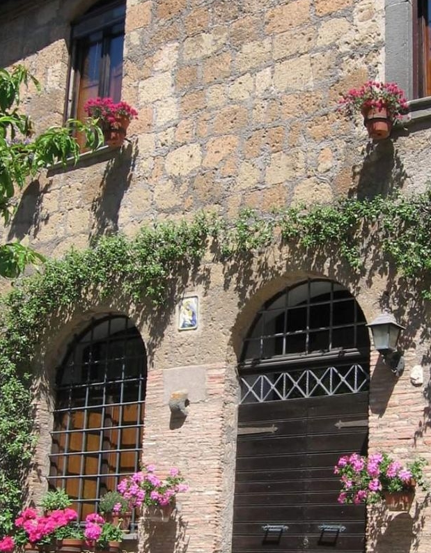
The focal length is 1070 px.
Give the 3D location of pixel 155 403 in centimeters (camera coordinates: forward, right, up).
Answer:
(1000, -56, -119)

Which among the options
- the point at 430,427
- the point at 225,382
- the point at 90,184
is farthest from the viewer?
the point at 90,184

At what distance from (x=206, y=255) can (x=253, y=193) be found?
735 mm

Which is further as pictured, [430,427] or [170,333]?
[170,333]

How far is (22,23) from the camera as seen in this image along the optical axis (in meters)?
13.1

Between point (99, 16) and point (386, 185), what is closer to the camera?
point (386, 185)

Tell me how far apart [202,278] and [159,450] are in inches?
65.1

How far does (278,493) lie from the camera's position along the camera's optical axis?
9.20 metres

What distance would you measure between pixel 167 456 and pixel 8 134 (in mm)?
5033

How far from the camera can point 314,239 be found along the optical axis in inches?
364

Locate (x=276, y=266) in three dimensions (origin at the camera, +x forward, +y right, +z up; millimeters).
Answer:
(9516, 547, 90)

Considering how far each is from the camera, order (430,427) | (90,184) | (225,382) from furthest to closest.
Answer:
(90,184), (225,382), (430,427)

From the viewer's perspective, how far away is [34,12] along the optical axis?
12.9m

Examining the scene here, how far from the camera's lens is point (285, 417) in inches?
369

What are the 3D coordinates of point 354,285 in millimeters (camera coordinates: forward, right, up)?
(8981, 1170, -73)

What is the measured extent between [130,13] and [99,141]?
2.92 m

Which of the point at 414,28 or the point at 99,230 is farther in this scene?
the point at 99,230

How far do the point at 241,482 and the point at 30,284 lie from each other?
3412mm

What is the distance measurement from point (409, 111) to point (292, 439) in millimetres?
2990

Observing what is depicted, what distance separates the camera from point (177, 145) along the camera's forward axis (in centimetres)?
1070

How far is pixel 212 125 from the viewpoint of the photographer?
10.5m

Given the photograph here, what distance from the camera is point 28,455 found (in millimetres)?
11018

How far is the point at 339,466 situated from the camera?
8.41m
